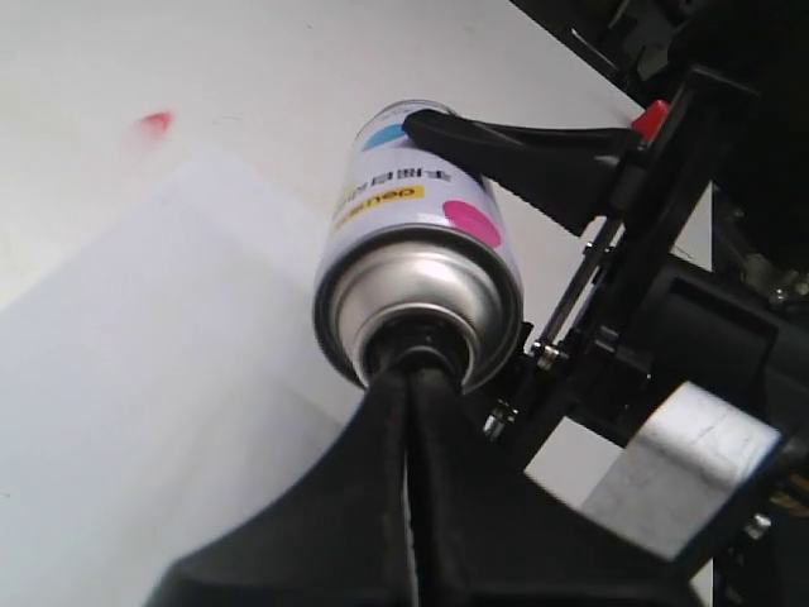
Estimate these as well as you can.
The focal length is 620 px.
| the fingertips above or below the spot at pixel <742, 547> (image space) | above |
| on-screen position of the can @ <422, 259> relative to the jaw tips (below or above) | above |
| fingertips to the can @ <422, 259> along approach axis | 4 centimeters |
